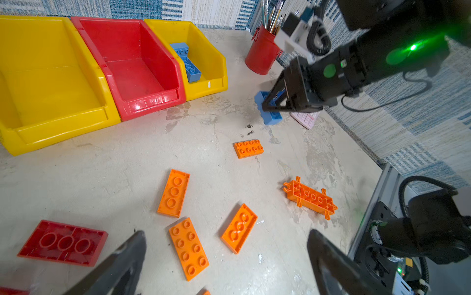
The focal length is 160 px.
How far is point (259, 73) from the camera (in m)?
0.556
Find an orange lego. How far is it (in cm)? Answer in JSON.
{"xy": [236, 234], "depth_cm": 25.3}
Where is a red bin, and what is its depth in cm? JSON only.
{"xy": [264, 52], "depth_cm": 50.8}
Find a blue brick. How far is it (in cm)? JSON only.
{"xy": [272, 117], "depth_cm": 31.5}
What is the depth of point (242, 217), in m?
0.268
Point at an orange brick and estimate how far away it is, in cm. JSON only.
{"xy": [170, 205], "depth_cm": 24.3}
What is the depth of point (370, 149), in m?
0.576
